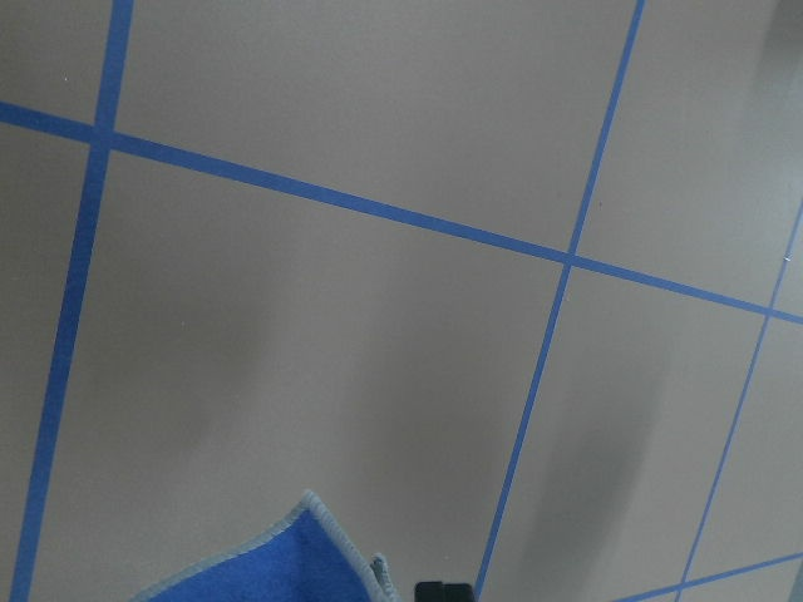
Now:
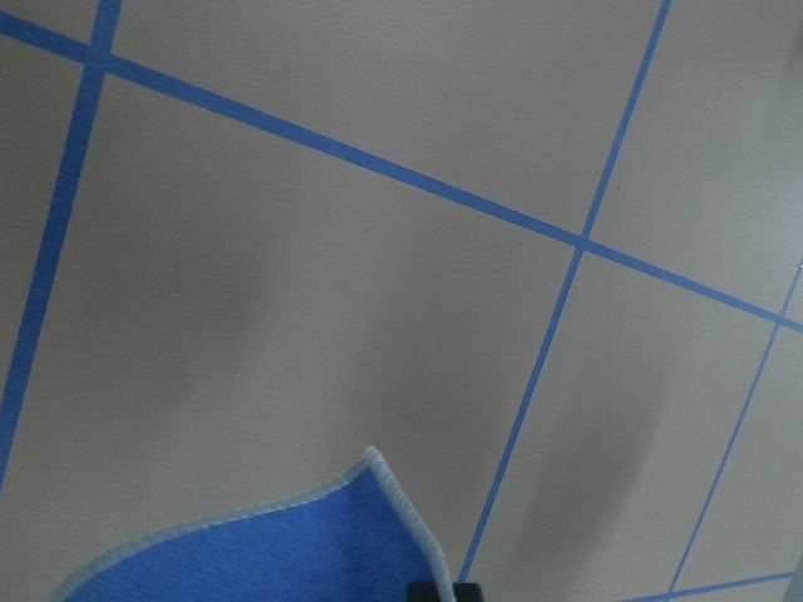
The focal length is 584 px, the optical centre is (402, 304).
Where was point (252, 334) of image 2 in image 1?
[262, 376]
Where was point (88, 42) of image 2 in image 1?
[92, 123]
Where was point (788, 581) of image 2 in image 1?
[799, 562]
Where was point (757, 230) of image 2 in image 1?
[739, 228]
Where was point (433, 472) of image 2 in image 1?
[442, 489]
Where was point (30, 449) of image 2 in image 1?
[62, 503]
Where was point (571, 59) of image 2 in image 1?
[546, 88]
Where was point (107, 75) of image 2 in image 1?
[111, 152]
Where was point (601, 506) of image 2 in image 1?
[607, 506]
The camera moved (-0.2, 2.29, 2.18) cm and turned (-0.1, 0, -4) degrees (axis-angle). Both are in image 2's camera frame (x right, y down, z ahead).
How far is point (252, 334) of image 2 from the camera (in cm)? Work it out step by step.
In image 1: (262, 376)
Lens distortion: small
Without the rotation = (262, 376) rotated by (0.1, 0, 4) degrees = (257, 365)
Disparity in y = 365 - 334 = 31 px
Pixels from centre = 365 - 304 = 61 px
Depth = (focal length · move down - pixels from centre · move ahead) / disparity = (584 · 2.29 - 61 · 2.18) / 31 = (1337.36 - 132.98) / 31 = 1204.38 / 31 = 38.9 cm
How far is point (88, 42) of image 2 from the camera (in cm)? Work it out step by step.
In image 1: (92, 123)
Lens distortion: small
Without the rotation = (92, 123) rotated by (0.1, 0, 4) degrees = (105, 101)
Disparity in y = 101 - 42 = 59 px
Pixels from centre = 101 - 304 = -203 px
Depth = (focal length · move down - pixels from centre · move ahead) / disparity = (584 · 2.29 - (-203) · 2.18) / 59 = (1337.36 - (-442.54)) / 59 = 1779.9 / 59 = 30.2 cm
